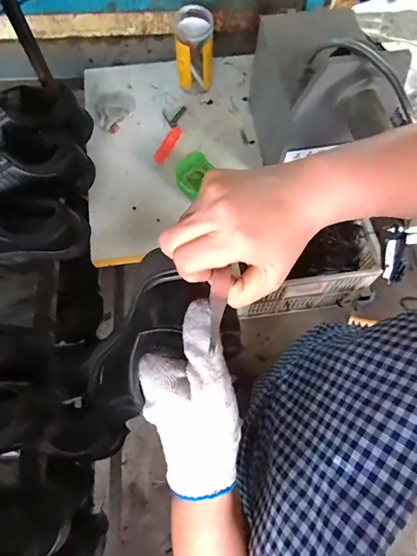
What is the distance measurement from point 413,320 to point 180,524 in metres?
0.232

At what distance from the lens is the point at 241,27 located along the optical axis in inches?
41.84

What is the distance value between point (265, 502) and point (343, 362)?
0.386ft

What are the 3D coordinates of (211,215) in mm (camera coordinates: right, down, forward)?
(2, -40, 231)

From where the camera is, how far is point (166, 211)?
792 mm

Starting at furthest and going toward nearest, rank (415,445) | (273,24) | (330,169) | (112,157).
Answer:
1. (112,157)
2. (273,24)
3. (330,169)
4. (415,445)

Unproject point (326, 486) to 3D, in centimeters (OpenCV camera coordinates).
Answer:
(7.4, 13.0, 22.3)

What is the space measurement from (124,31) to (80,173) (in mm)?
660

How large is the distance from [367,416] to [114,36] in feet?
4.000

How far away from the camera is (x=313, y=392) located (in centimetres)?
28.2

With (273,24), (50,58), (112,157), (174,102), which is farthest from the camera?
(50,58)

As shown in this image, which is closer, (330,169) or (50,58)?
(330,169)

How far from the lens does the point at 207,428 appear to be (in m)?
0.240

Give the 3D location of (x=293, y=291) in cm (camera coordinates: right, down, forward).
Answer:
(31.6, 4.9, 131.7)

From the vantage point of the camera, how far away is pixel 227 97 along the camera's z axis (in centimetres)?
91.5

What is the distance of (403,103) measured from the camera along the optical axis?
51.8 cm

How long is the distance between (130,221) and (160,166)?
0.153 metres

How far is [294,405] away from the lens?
0.952ft

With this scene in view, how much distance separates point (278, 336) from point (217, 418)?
135.7 centimetres

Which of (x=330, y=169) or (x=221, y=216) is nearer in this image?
(x=221, y=216)

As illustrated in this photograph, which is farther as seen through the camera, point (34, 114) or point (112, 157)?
point (112, 157)

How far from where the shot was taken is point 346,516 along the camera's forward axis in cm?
20.3

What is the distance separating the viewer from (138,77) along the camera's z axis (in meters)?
0.941
